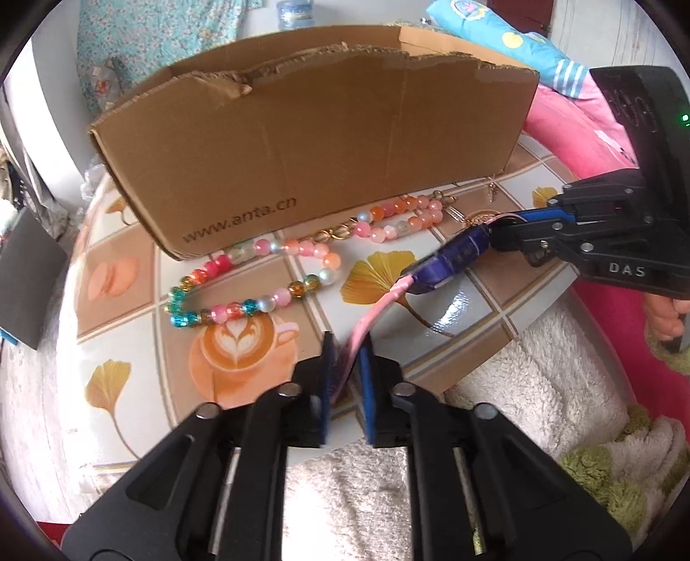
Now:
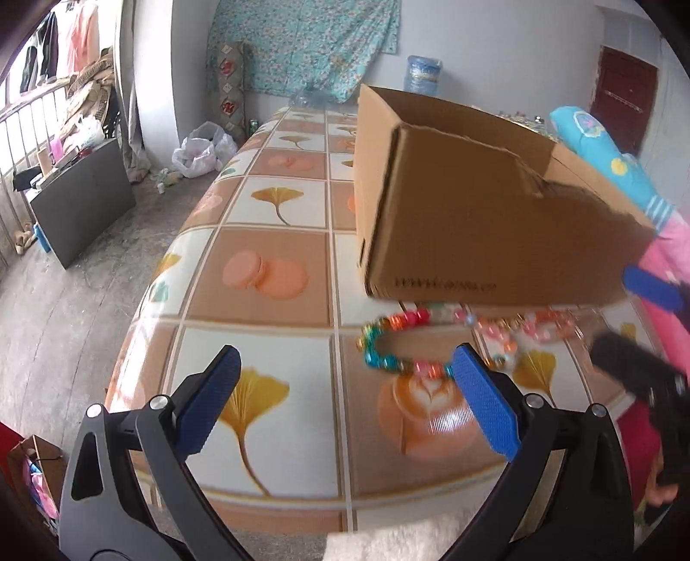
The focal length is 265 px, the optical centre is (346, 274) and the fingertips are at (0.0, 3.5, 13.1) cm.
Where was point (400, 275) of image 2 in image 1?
[185, 233]
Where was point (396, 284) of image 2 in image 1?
[187, 242]
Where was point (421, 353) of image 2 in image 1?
[224, 298]
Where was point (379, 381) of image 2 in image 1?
[190, 339]
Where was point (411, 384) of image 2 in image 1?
[216, 332]
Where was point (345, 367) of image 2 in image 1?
[164, 335]
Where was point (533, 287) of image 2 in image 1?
[356, 180]
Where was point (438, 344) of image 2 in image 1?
[243, 283]
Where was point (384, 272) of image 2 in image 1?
[168, 238]
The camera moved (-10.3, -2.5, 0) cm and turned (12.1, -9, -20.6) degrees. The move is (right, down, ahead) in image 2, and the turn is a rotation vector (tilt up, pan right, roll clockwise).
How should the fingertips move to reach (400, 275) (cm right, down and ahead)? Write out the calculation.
Match in image 1: (185, 233)
Lens distortion: too large to triangulate
Depth ≈ 16.6 cm
Right of the camera = (x - centre x) × depth / focal length = (400 - 346) × 16.6 / 265 = 3.4 cm
Down from the camera = (y - centre y) × depth / focal length = (275 - 274) × 16.6 / 265 = 0.1 cm
From the fingertips = (right, down, depth) - fingertips = (3.4, 0.1, 16.6) - (0.0, 3.5, 13.1) = (3.4, -3.4, 3.5) cm
Would the fingertips close on that exact spot? no
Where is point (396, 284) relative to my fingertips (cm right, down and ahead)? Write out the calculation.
Match in image 1: (187, 242)
Lens distortion: too large to triangulate
Depth ≈ 17.0 cm
Right of the camera = (x - centre x) × depth / focal length = (396 - 346) × 17.0 / 265 = 3.2 cm
Down from the camera = (y - centre y) × depth / focal length = (284 - 274) × 17.0 / 265 = 0.6 cm
From the fingertips = (right, down, depth) - fingertips = (3.2, 0.6, 17.0) - (0.0, 3.5, 13.1) = (3.2, -2.9, 3.9) cm
Would the fingertips close on that exact spot? no
